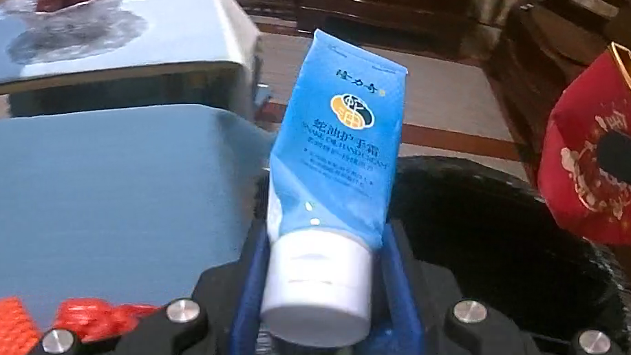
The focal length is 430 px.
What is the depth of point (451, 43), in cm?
192.7
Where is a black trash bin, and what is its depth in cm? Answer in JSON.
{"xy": [475, 221], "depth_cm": 41.2}
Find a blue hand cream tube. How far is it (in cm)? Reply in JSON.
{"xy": [334, 153], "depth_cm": 12.9}
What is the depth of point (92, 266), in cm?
29.1
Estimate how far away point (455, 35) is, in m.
1.901
